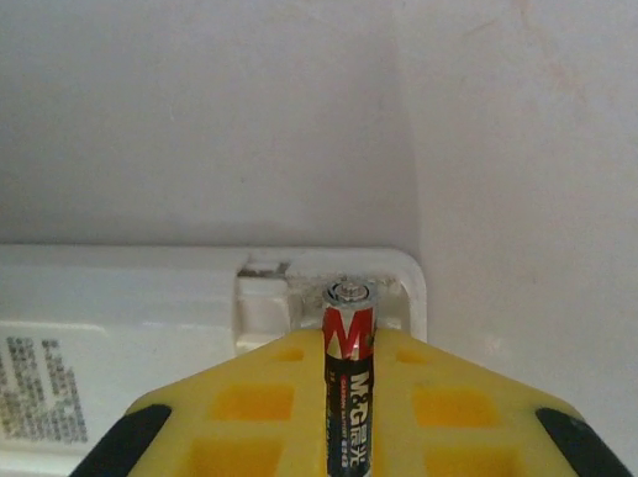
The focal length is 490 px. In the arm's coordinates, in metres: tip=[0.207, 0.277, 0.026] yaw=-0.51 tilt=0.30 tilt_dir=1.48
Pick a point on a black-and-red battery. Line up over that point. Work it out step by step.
Black-and-red battery: at (349, 403)
Where the gripper would land: (352, 354)
Gap right in the picture ≈ 0.000 m
Gap up in the picture ≈ -0.002 m
Picture right, in the arm's axes = (cos(yaw), sin(yaw)) = (cos(-0.51), sin(-0.51)) = (0.873, -0.488)
Picture up, in the arm's axes = (-sin(yaw), cos(yaw)) = (0.488, 0.873)
Move = gap right × picture right + gap up × picture up = 0.000 × (0.873, -0.488) + (-0.002) × (0.488, 0.873) = (-0.001, -0.002) m
New position = tip + move = (0.207, 0.277) + (-0.001, -0.002) = (0.206, 0.275) m
Length of the move = √((-0.001)² + (-0.002)²) = 0.002 m
Lined up before the move (within 0.02 m)? 0.002 < 0.02, so yes
